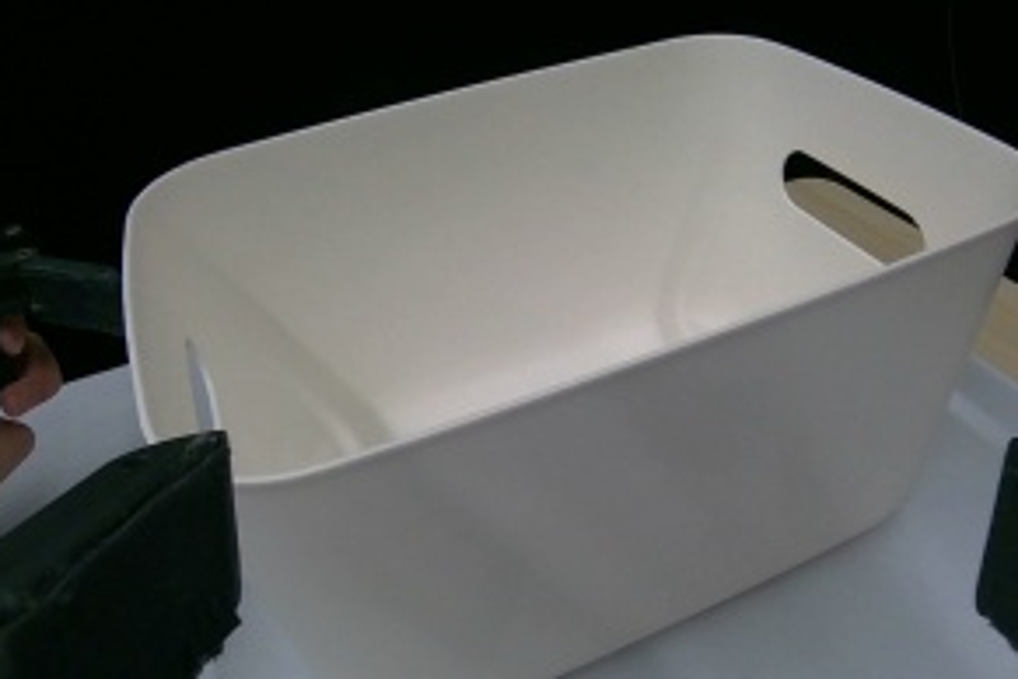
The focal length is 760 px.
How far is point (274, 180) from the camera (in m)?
0.290
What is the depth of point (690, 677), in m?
0.268
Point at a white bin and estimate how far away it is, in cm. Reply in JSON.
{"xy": [571, 250], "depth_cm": 37.0}
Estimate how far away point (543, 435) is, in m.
0.178
